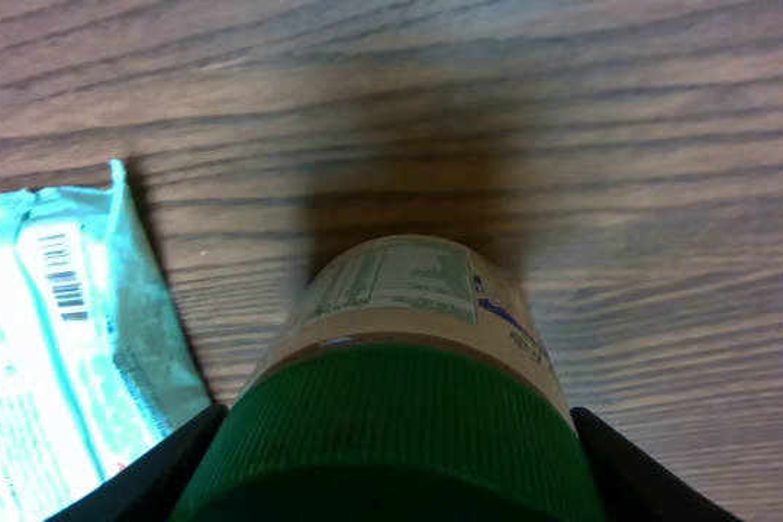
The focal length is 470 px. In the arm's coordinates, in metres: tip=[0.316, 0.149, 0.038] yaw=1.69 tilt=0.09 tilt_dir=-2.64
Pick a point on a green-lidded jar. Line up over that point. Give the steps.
Green-lidded jar: at (399, 422)
Where the gripper would land: (409, 324)
Offset right in the image ≈ 0.001 m
Offset up in the image ≈ 0.027 m (as if seen from straight overhead; perspective puts the point's pixel below the landing spot)
Image right, in the arm's axes = (cos(yaw), sin(yaw)) = (cos(1.69), sin(1.69)) = (-0.119, 0.993)
Image up, in the arm's axes = (-sin(yaw), cos(yaw)) = (-0.993, -0.119)
Move = offset right · image right + offset up · image up = 0.001 · (-0.119, 0.993) + 0.027 · (-0.993, -0.119) = (-0.027, -0.002) m
Target = tip + move = (0.316, 0.149) + (-0.027, -0.002) = (0.289, 0.147) m
Distance to move = √((-0.027)² + (-0.002)²) = 0.027 m
Lined up before the move (within 0.02 m)? 0.027 ≥ 0.02, so no
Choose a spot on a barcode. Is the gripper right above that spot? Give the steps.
Barcode: at (64, 282)
Where the gripper would land: (409, 324)
Offset right in the image ≈ -0.088 m
Offset up in the image ≈ 0.019 m
Image right, in the arm's axes = (cos(yaw), sin(yaw)) = (cos(1.69), sin(1.69)) = (-0.119, 0.993)
Image up, in the arm's axes = (-sin(yaw), cos(yaw)) = (-0.993, -0.119)
Move = offset right · image right + offset up · image up = -0.088 · (-0.119, 0.993) + 0.019 · (-0.993, -0.119) = (-0.008, -0.090) m
Target = tip + move = (0.316, 0.149) + (-0.008, -0.090) = (0.308, 0.059) m
Distance to move = √((-0.008)² + (-0.090)²) = 0.090 m
Lined up (within 0.02 m)? 0.090 ≥ 0.02, so no
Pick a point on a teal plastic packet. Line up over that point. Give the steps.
Teal plastic packet: at (74, 384)
Where the gripper would land: (409, 324)
Offset right in the image ≈ -0.091 m
Offset up in the image ≈ -0.010 m
Image right, in the arm's axes = (cos(yaw), sin(yaw)) = (cos(1.69), sin(1.69)) = (-0.119, 0.993)
Image up, in the arm's axes = (-sin(yaw), cos(yaw)) = (-0.993, -0.119)
Move = offset right · image right + offset up · image up = -0.091 · (-0.119, 0.993) + (-0.010) · (-0.993, -0.119) = (0.021, -0.089) m
Target = tip + move = (0.316, 0.149) + (0.021, -0.089) = (0.337, 0.060) m
Distance to move = √(0.021² + (-0.089)²) = 0.091 m
Lined up before the move (within 0.02 m)? 0.091 ≥ 0.02, so no
